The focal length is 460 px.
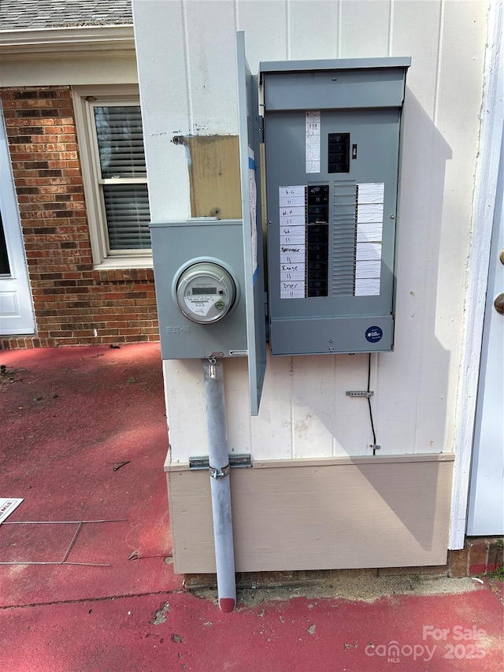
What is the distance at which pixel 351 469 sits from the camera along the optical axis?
2047 mm

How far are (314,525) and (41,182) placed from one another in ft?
16.4

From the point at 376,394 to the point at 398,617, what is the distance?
0.98 metres

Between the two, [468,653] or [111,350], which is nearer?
[468,653]

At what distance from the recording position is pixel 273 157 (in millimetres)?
1643

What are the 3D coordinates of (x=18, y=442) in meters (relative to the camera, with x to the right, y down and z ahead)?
(-1.84, 0.84, 3.63)

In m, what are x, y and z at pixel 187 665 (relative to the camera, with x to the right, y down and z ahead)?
(-0.26, 1.31, 1.83)

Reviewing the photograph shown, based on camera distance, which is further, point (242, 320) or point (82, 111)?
point (82, 111)

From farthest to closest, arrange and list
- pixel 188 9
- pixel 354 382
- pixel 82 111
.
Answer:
pixel 82 111 → pixel 354 382 → pixel 188 9

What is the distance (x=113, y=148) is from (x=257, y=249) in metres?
4.64

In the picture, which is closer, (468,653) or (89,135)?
(468,653)

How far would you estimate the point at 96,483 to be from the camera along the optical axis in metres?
3.07

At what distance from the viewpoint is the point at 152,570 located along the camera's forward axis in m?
2.32

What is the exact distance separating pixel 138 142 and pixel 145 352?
8.26 feet

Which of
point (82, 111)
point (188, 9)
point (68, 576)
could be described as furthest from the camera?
point (82, 111)

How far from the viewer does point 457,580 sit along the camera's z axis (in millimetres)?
2178

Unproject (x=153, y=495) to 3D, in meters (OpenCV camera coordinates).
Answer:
(-0.62, 1.01, 2.91)

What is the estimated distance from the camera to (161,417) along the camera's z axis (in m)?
3.90

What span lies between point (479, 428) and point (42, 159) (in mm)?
5311

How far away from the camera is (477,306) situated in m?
1.89

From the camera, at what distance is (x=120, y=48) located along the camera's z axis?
4.89 meters

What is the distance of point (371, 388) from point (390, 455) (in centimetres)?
32

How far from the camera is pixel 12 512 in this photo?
284cm
